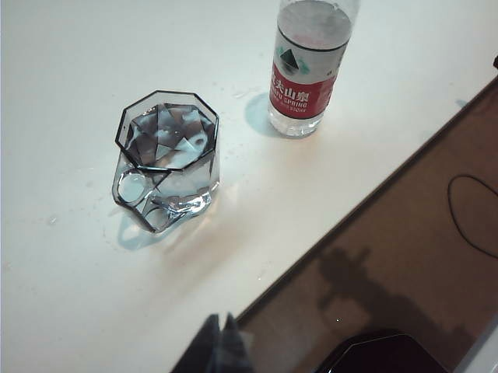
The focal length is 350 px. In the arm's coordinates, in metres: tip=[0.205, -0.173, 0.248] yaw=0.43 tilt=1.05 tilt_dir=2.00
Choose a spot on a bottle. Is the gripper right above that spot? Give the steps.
Bottle: pixel (315, 27)
Where the gripper would land: below the image
Gap right in the image: about 0.054 m
Gap up in the image: about 0.247 m
Image right, in the arm's axes = (cos(yaw), sin(yaw)) = (cos(0.43), sin(0.43)) = (0.909, 0.417)
Image up, in the arm's axes = (-sin(yaw), cos(yaw)) = (-0.417, 0.909)
Move = gap right * image right + gap up * image up = 0.054 * (0.909, 0.417) + 0.247 * (-0.417, 0.909) = (-0.054, 0.247) m
Goal = tip + move = (0.205, -0.173) + (-0.054, 0.247) = (0.151, 0.074) m
Distance to move = sqrt((-0.054)^2 + 0.247^2) = 0.253 m
Lined up (within 0.02 m)? 0.253 >= 0.02, so no
